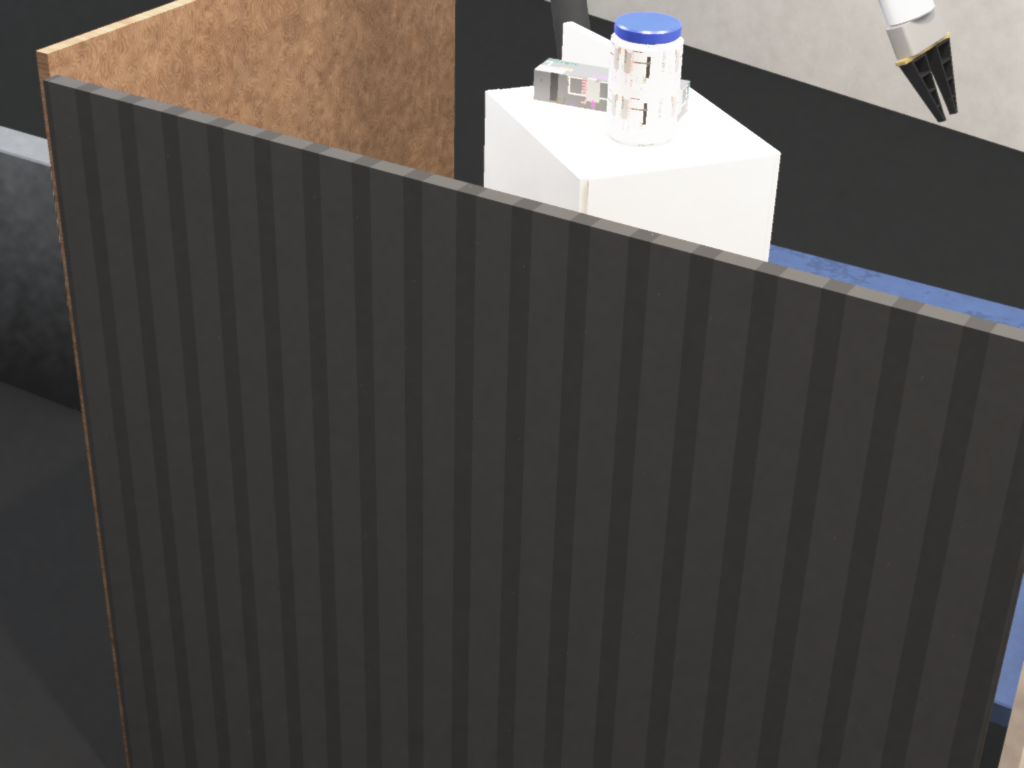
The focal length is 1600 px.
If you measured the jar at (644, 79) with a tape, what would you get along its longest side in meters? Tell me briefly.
Probably 0.15 metres.

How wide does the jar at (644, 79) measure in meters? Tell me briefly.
About 0.08 metres.

